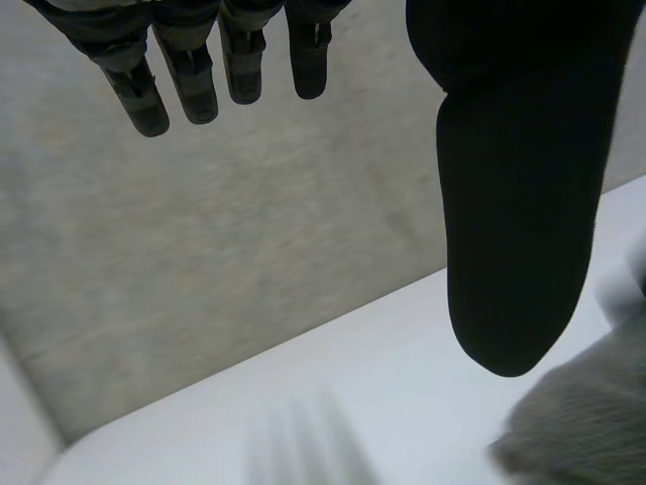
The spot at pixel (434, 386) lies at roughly 39 centimeters from the camera.
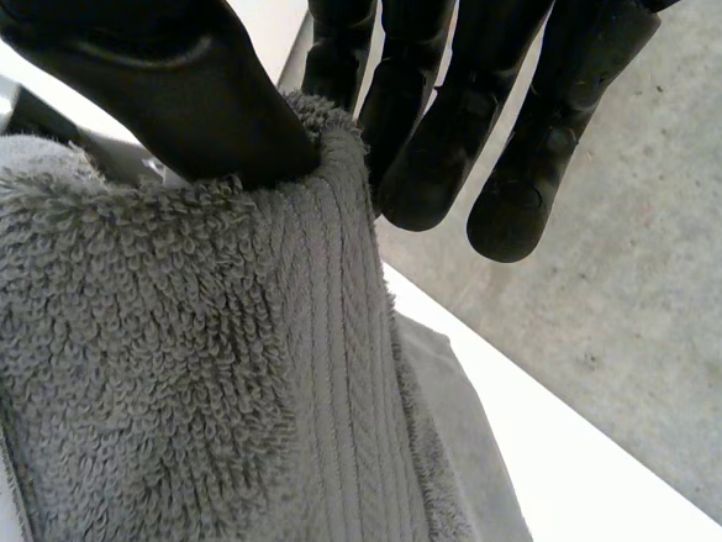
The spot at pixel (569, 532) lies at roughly 51 centimeters from the camera.
